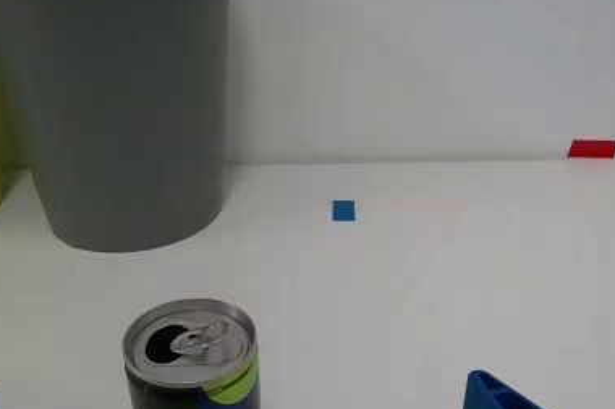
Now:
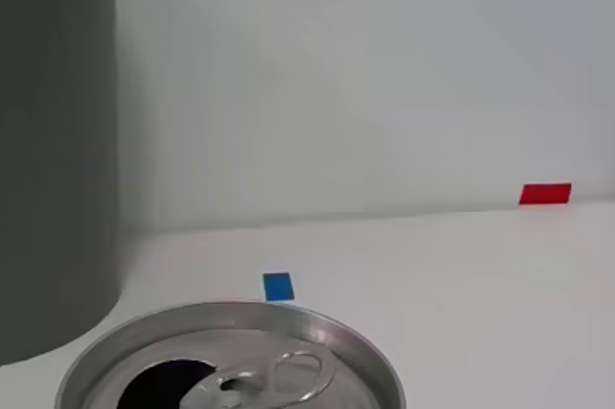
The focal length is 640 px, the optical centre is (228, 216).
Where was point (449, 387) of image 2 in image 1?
[457, 291]
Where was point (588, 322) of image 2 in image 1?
[587, 255]
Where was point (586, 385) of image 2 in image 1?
[565, 298]
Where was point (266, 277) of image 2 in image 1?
[335, 203]
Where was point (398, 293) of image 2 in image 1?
[438, 222]
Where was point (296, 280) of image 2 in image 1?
[358, 208]
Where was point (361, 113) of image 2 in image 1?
[428, 73]
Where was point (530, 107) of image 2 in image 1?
[581, 72]
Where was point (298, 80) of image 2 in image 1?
[375, 43]
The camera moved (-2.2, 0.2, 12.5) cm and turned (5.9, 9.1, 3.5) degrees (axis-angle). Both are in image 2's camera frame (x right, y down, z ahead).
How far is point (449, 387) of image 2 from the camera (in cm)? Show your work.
Match in image 1: (457, 291)
Lens distortion: small
With the camera's turn undone = (457, 291) rotated by (-5.9, -9.1, -3.5) degrees = (356, 343)
Parallax in x = 356 - 449 = -93 px
Pixels from centre = 356 - 228 = 128 px
Depth = (focal length · move right - pixels from centre · move ahead) / parallax = (640 · (-2.2) - 128 · 12.5) / (-93) = (-1408 - 1600) / (-93) = -3008 / (-93) = 32.3 cm
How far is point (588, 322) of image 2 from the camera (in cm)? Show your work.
Match in image 1: (587, 255)
Lens distortion: small
With the camera's turn undone = (587, 255) rotated by (-5.9, -9.1, -3.5) degrees = (469, 299)
Parallax in x = 469 - 588 = -119 px
Pixels from centre = 469 - 228 = 241 px
Depth = (focal length · move right - pixels from centre · move ahead) / parallax = (640 · (-2.2) - 241 · 12.5) / (-119) = (-1408 - 3012.5) / (-119) = -4420.5 / (-119) = 37.1 cm
